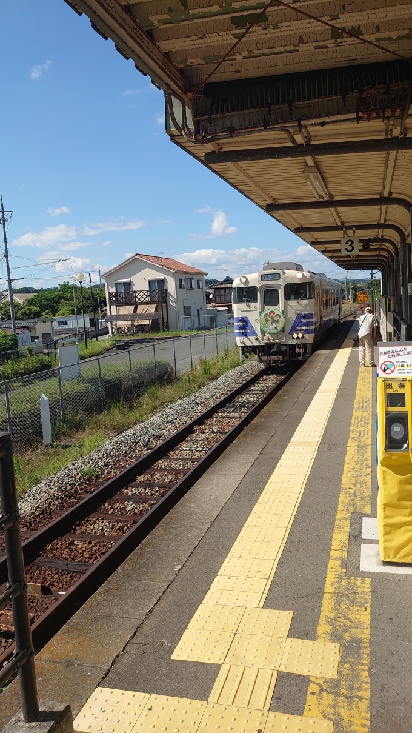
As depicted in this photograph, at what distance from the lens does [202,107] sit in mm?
7258

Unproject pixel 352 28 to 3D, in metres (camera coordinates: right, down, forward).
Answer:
(1.48, -3.41, 5.61)

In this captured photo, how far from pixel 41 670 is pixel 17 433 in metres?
8.11

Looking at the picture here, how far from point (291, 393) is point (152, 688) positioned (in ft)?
32.7

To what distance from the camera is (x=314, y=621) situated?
3.72 metres

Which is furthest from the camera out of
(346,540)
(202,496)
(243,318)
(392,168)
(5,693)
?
(243,318)

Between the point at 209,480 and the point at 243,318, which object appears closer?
the point at 209,480

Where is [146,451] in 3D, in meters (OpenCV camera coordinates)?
(-1.06, 1.52, 9.94)

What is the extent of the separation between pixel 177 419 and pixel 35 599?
7361 mm

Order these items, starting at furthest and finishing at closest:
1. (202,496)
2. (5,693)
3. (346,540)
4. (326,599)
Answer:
1. (202,496)
2. (346,540)
3. (326,599)
4. (5,693)

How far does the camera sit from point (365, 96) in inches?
262

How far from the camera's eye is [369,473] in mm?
6566

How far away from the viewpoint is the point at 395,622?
3664mm

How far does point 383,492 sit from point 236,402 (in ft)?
31.1

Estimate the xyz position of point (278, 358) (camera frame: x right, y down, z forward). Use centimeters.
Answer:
(243, -28, 1862)

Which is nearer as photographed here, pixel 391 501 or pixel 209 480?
pixel 391 501

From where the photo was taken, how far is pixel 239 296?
1828 centimetres

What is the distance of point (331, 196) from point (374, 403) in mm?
5058

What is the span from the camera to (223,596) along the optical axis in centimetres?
411

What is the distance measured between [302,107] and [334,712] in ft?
21.3

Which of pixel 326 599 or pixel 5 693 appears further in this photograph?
pixel 326 599

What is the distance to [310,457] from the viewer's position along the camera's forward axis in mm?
7363

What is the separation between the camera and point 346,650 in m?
3.41
